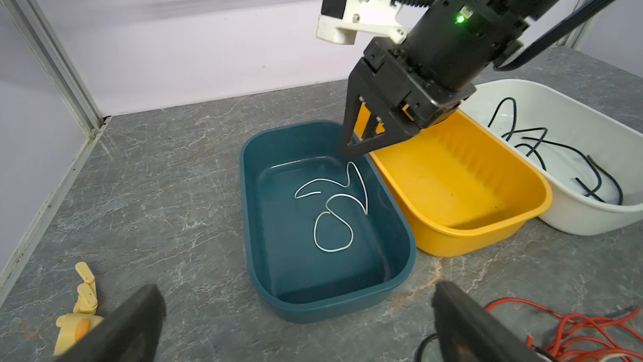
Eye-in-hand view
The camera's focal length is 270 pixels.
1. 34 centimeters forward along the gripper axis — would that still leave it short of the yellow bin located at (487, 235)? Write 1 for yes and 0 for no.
0
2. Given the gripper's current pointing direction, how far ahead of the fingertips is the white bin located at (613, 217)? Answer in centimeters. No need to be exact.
16 centimeters or so.
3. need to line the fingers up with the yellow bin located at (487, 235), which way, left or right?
Going by the photo, right.
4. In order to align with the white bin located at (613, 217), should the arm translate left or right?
Easy: right.
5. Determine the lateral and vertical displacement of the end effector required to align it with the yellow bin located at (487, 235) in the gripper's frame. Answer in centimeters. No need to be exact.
Move the gripper 20 centimeters to the right and 12 centimeters down.
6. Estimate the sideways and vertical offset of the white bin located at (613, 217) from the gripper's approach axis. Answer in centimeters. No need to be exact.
The in-plane displacement from the gripper axis to the white bin located at (613, 217) amounts to 34 centimeters to the right and 10 centimeters down.
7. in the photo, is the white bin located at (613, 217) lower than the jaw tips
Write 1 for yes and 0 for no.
0.
